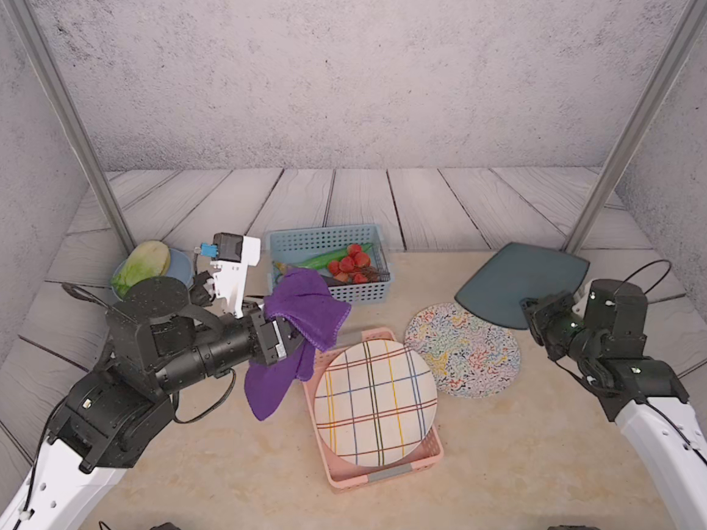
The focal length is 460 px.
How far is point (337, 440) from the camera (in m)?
0.896
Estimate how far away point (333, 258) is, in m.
1.196
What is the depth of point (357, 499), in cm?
83.6
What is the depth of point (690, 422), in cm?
48.9
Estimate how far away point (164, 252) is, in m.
1.174
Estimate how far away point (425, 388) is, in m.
0.877
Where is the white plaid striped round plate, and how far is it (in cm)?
(376, 403), 90.5 cm
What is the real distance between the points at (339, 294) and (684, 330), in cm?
68.0
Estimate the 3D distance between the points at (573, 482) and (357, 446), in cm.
40.3
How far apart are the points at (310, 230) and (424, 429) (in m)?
0.583
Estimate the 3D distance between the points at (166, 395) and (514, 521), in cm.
67.7
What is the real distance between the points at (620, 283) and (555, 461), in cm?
44.7
